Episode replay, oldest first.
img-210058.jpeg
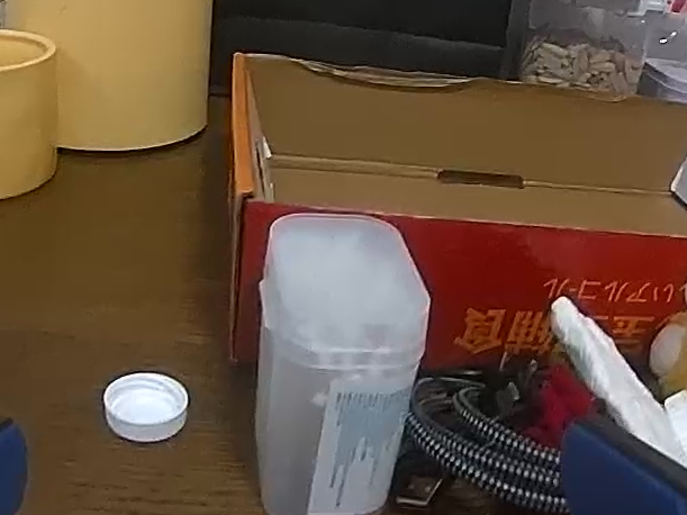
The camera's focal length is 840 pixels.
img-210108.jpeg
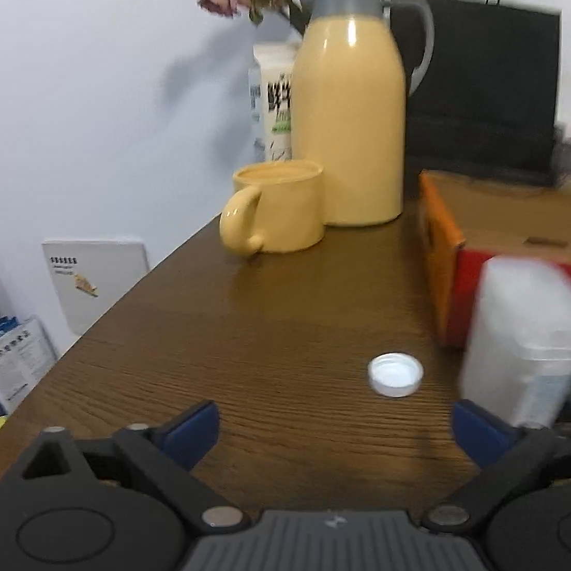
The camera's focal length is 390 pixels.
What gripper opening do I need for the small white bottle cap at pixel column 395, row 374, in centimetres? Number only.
3.3
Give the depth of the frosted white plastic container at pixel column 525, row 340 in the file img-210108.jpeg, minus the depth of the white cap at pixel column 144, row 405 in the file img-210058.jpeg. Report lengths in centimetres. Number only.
-15.1
